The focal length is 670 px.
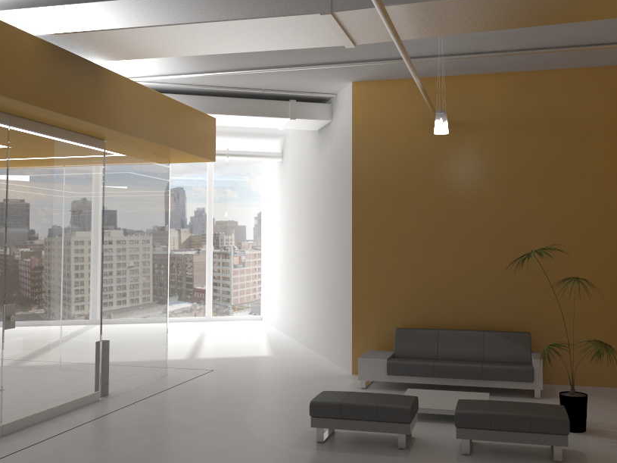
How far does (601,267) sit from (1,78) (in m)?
7.81

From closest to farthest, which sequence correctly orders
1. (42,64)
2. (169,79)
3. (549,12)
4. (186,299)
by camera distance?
(549,12)
(42,64)
(169,79)
(186,299)

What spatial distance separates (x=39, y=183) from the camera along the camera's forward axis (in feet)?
24.5

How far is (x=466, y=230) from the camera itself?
9836mm

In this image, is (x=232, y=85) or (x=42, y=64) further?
(x=232, y=85)

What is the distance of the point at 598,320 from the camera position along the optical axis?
9301mm

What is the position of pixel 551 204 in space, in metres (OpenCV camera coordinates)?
(3.48, -0.39, 9.51)

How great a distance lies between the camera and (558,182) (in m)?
9.49

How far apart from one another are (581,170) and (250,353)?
6504mm

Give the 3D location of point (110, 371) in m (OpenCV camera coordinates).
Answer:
(-2.55, 1.80, 8.76)

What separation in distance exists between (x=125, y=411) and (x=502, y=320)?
17.3 feet

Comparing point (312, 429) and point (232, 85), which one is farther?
point (232, 85)

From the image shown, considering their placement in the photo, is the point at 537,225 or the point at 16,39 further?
the point at 537,225

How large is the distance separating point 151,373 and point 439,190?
498cm

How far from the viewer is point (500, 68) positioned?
9540 mm

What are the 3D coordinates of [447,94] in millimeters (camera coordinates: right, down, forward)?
(2078, -2055, 9972)

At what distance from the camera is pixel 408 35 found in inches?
260

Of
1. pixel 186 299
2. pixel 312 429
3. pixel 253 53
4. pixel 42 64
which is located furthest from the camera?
pixel 186 299

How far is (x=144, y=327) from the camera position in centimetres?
959

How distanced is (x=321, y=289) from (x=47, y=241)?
5573 millimetres

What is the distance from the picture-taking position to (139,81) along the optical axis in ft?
34.4

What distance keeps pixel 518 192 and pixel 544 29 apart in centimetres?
260

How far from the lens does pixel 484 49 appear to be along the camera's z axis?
28.3 ft
